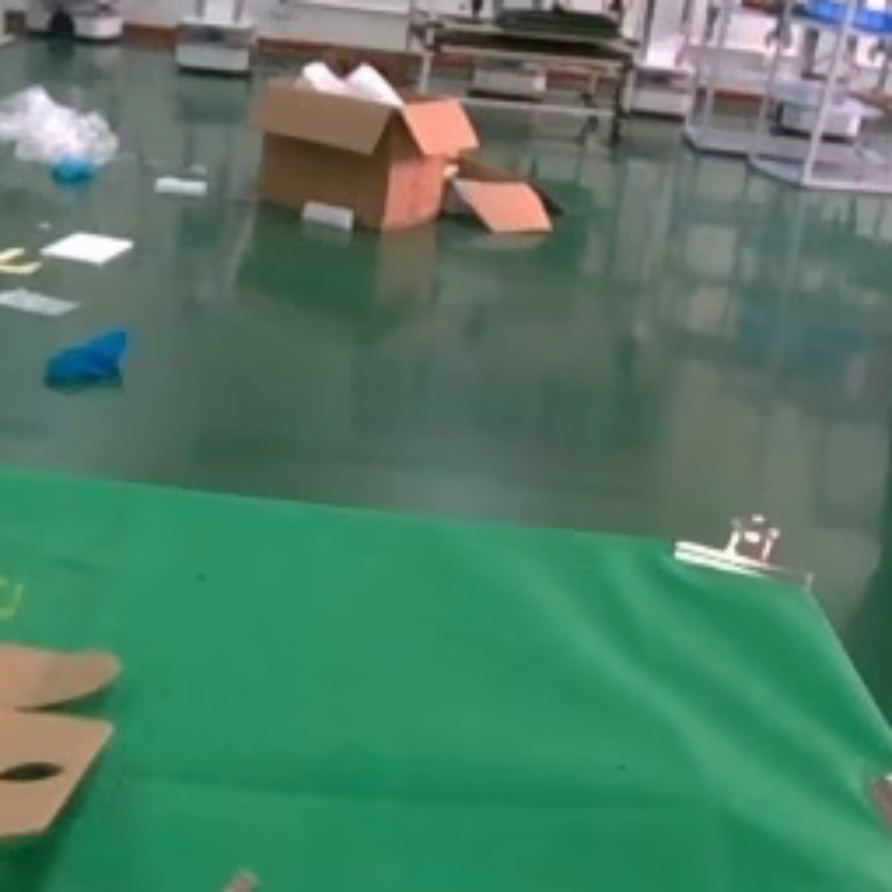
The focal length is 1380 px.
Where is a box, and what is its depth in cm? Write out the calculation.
Pixel: (369, 159)
Endpoints: (263, 148), (447, 168)
Size in the image = sqrt((447 - 263)^2 + (168 - 148)^2) = 185 px
Real size: about 60.3 cm
Distance from the camera = focal length * real size / size in the image = 1380 * 60.3 / 185 = 449.8 cm
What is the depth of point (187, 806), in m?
0.539
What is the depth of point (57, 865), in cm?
49.8
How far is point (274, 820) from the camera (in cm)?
53.7
